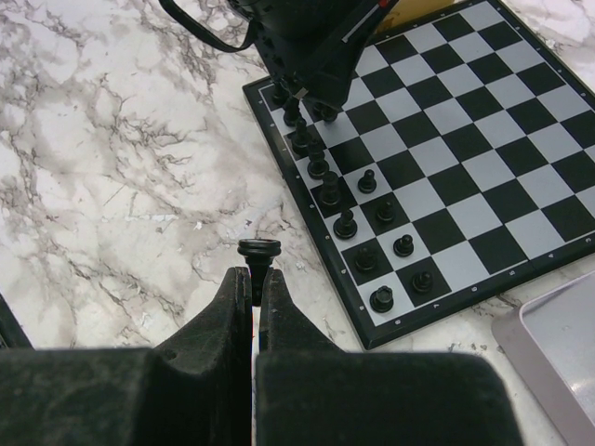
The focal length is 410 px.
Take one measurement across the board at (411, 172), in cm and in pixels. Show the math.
Real span ≈ 28.1 cm
Edge pixels: (304, 219), (592, 94)
Span in pixels = √((592 − 304)² + (219 − 94)²) = 314 px
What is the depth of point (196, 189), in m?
0.389
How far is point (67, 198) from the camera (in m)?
0.405
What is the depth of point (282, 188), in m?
0.377
